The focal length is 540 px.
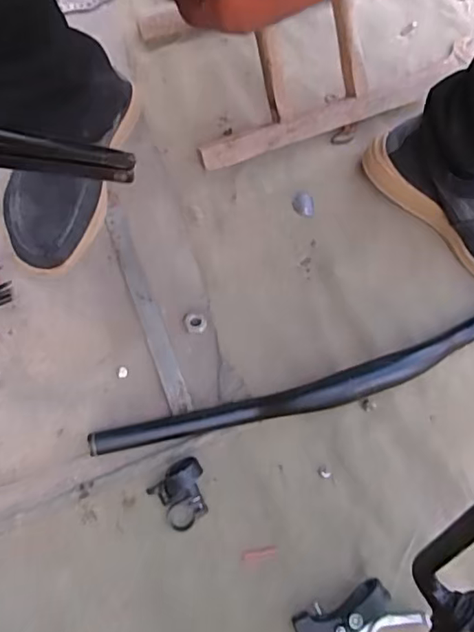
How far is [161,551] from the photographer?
0.50 meters

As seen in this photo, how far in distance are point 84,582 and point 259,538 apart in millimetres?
158

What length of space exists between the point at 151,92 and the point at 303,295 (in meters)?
0.33

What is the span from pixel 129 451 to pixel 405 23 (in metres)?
0.67

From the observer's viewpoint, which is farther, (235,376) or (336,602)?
(235,376)

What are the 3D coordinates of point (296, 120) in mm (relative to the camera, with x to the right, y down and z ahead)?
(70, -230, 626)

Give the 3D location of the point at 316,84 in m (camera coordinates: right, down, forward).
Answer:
(0.109, -0.315, 0.720)

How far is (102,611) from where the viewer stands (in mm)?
485

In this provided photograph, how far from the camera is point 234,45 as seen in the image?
712 millimetres

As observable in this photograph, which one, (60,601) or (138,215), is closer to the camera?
(60,601)

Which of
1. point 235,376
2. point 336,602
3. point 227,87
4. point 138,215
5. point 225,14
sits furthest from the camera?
point 227,87

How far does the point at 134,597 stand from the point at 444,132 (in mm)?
518

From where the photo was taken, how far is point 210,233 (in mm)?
620

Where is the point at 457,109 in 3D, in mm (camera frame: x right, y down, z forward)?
(213, -200, 512)

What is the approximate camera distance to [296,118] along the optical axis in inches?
24.63

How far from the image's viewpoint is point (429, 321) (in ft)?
1.88

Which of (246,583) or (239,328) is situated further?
(239,328)

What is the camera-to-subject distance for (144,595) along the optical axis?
1.602 ft

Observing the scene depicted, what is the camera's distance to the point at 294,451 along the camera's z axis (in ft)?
1.75

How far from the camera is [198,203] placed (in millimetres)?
634

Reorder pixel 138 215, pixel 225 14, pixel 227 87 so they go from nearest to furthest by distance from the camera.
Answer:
pixel 225 14 < pixel 138 215 < pixel 227 87

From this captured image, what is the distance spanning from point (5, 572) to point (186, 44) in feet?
2.09

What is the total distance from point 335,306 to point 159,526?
0.916ft
